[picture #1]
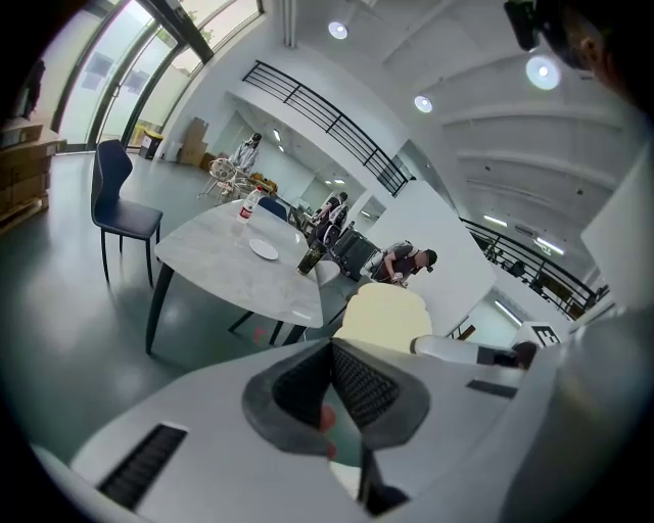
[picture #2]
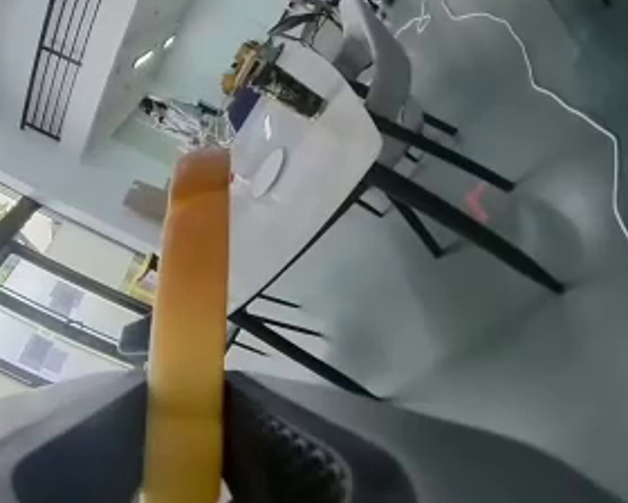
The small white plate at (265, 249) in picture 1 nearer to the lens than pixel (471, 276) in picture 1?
Yes

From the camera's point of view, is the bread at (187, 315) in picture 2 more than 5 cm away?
Yes

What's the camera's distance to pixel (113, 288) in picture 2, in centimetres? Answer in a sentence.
Pixel (113, 288) in picture 2 has a depth from the camera of 410 cm.

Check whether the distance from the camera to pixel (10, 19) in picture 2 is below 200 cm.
No

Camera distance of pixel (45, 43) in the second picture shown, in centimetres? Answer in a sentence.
The distance from the camera to pixel (45, 43) in the second picture shown is 344 cm.

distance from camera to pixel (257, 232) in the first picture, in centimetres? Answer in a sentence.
Seen from the camera, pixel (257, 232) in the first picture lies at a depth of 82 cm.

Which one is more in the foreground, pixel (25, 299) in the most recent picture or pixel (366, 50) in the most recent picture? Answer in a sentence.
Between pixel (25, 299) in the most recent picture and pixel (366, 50) in the most recent picture, the one closer to the camera is pixel (366, 50) in the most recent picture.

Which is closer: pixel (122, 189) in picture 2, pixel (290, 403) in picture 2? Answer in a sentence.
In the depth comparison of pixel (122, 189) in picture 2 and pixel (290, 403) in picture 2, the closer one is pixel (290, 403) in picture 2.

